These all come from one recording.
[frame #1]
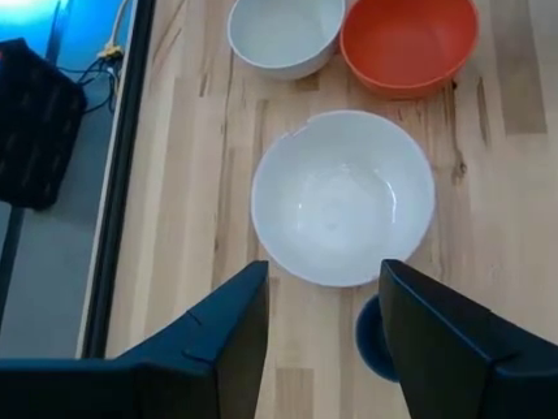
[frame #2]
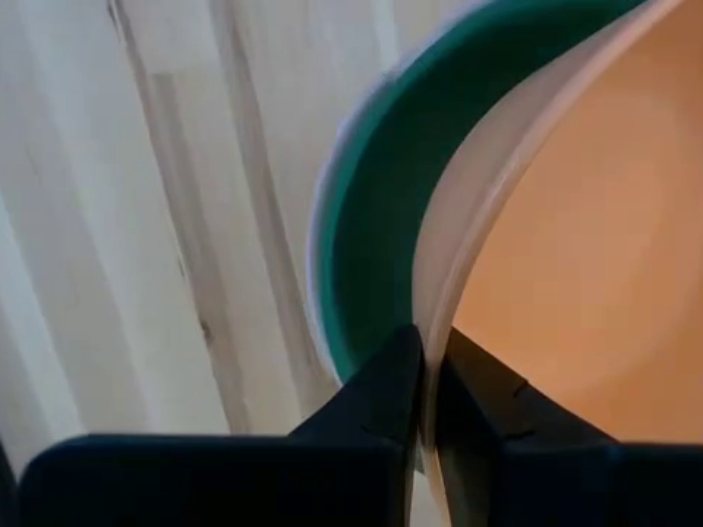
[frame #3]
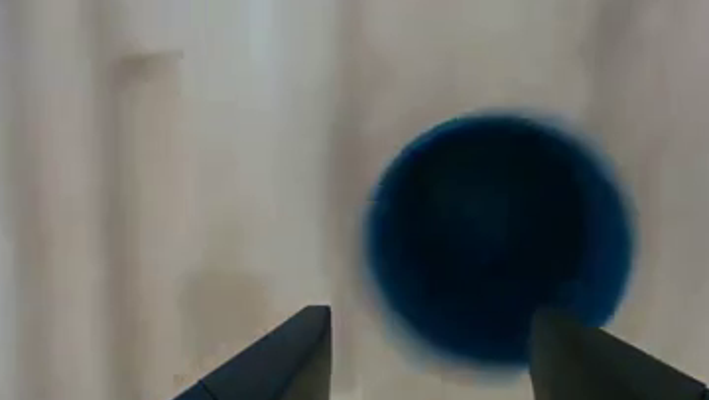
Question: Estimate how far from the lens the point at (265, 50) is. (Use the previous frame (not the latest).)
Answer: 0.234 m.

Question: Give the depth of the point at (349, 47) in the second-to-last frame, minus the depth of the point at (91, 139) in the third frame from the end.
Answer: -1.427 m.

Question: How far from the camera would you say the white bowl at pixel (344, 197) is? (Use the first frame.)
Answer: 0.481 m.

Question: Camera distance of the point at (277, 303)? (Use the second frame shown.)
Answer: 0.262 m.

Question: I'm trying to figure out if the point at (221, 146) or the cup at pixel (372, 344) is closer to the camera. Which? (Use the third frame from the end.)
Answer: The cup at pixel (372, 344).

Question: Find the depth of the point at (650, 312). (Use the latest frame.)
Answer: 0.281 m.

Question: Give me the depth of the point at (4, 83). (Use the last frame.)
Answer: 0.303 m.

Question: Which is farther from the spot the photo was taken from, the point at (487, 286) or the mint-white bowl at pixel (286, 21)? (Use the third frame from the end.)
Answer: The mint-white bowl at pixel (286, 21).

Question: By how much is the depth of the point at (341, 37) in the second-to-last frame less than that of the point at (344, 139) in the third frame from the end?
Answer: 0.238 m.

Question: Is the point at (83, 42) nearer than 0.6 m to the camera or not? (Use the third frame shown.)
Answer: Yep.

